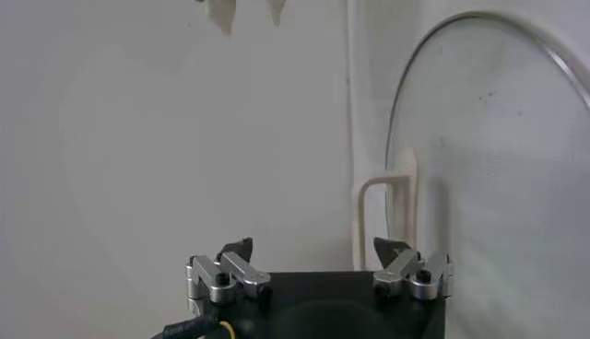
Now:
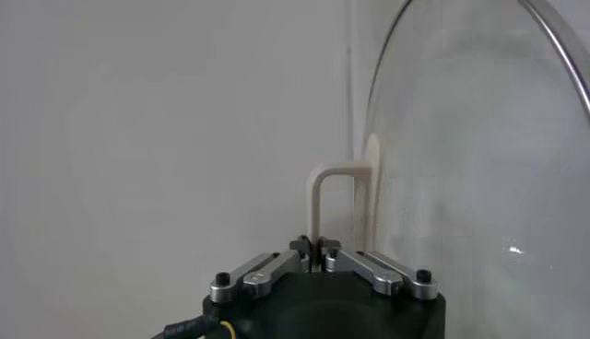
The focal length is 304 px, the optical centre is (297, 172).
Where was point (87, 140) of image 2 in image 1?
[102, 165]
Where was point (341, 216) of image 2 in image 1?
[343, 237]
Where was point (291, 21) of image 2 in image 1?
[295, 55]
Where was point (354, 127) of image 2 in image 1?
[354, 152]
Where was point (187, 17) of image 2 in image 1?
[199, 53]
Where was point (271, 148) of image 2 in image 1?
[276, 172]
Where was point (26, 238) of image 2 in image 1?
[40, 258]
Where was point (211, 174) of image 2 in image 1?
[219, 197]
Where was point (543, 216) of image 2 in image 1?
[506, 238]
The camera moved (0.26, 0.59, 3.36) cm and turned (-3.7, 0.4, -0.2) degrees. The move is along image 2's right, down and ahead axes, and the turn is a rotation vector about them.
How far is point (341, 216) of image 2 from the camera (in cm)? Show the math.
In image 1: (343, 237)
Lens distortion: small
With the camera's turn undone = (343, 237) rotated by (3.7, -0.4, 0.2) degrees = (340, 217)
Disparity in x = 340 − 341 = -1 px, too small to triangulate
Depth by eye ≈ 65.7 cm
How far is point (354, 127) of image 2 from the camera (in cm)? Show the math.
In image 1: (354, 152)
Lens distortion: small
With the camera's turn undone = (354, 152) rotated by (3.7, -0.4, 0.2) degrees = (352, 132)
Disparity in y = 132 − 127 = 5 px, too small to triangulate
Depth by eye ≈ 59.2 cm
